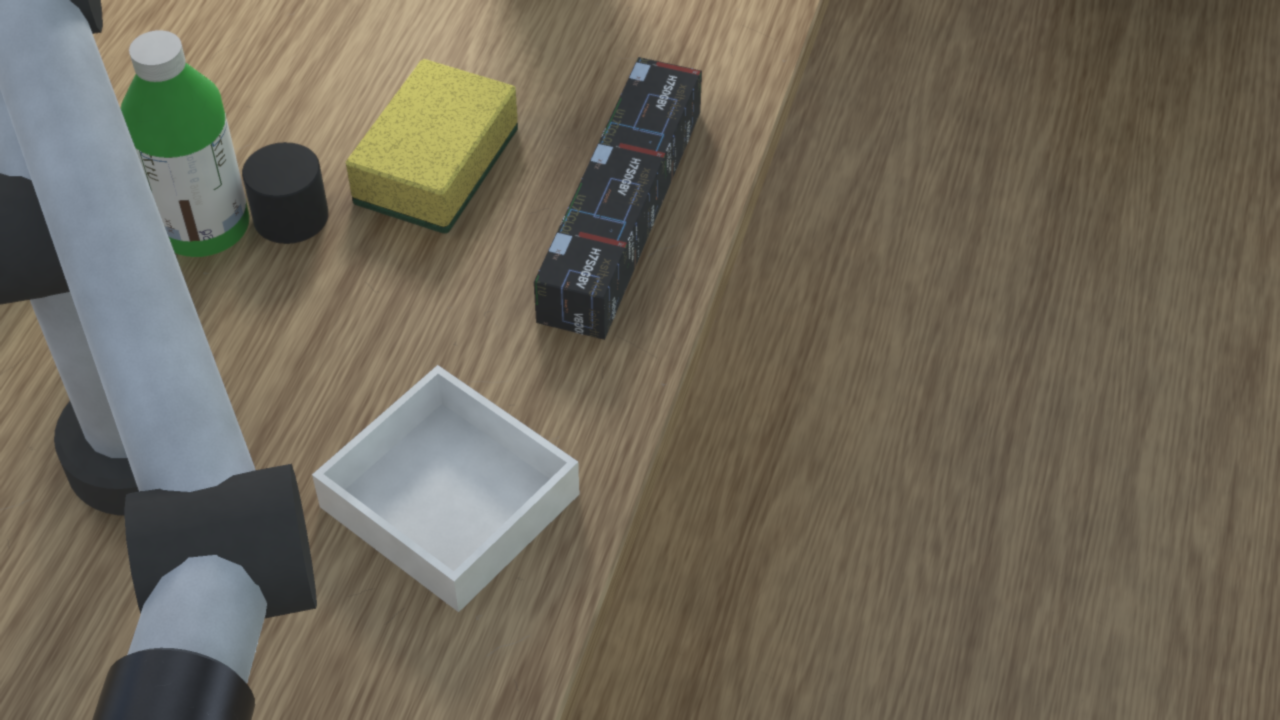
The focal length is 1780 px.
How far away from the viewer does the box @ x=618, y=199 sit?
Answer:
Around 1.115 m
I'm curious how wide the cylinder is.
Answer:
Around 0.048 m
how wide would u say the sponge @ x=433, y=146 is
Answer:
Around 0.079 m
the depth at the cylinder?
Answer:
Around 1.111 m
